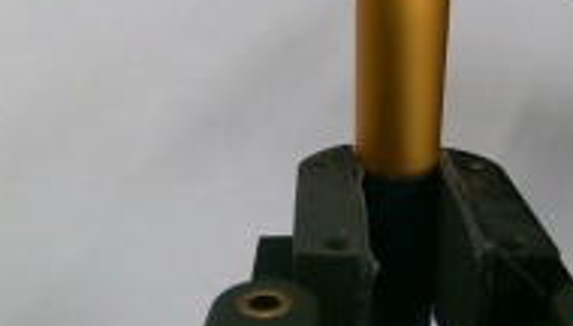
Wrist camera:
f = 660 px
Operator: How far does the camera sit from the brush handle at (402, 4)? A rough figure will do.
Robot: The brush handle at (402, 4) sits about 0.08 meters away.
Operator: Could you estimate how far the point at (10, 25) is from the camera? A rough figure will do.
Robot: It's about 0.36 meters away.
Operator: Find the real distance, not the image one, between the point at (266, 146) and the brush handle at (402, 4). A rough figure will do.
Robot: They're about 0.24 meters apart.
Operator: Distance from the point at (98, 13) to the point at (119, 321)? A rough figure will do.
Robot: Best guess: 0.20 meters.
